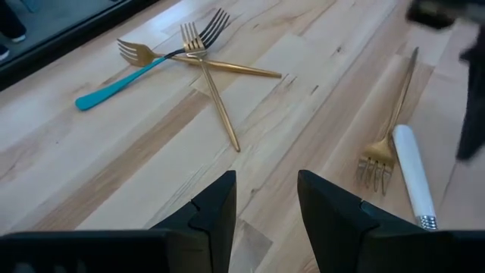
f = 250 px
If the robot picked up the turquoise handle at (92, 99), which horizontal direction would it need to carry it to reach the utensil at (195, 51)?
Right.
What horizontal direction, left or right, takes the gold fork at (377, 156) to the utensil at (195, 51) in this picture?
Left.
Without moving the gripper, would the gold rod-like handle at (214, 92) need to be moved left to get in line with it?
No.
What's the vertical direction in the image for the gripper to approach the utensil at (195, 51)?
Up.
In which vertical direction within the image would the gripper move toward the gold rod-like handle at (214, 92)?
Up.
